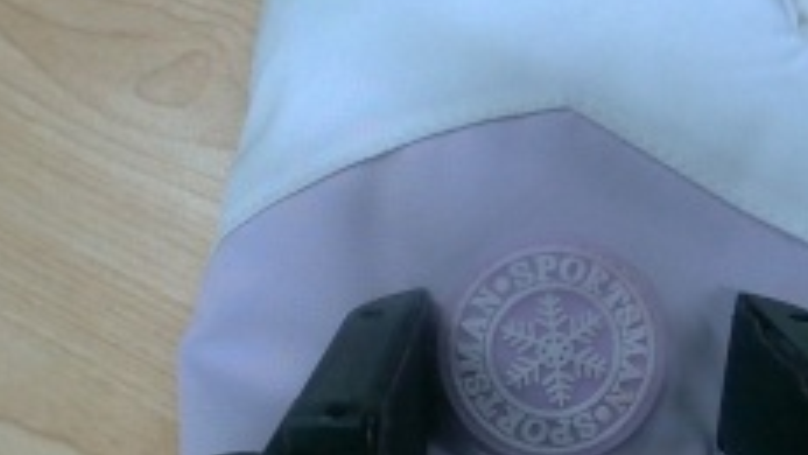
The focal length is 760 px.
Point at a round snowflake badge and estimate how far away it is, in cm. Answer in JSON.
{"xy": [557, 355], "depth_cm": 9.5}
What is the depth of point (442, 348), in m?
0.097
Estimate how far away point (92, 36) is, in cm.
14.8
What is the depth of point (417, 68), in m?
0.100
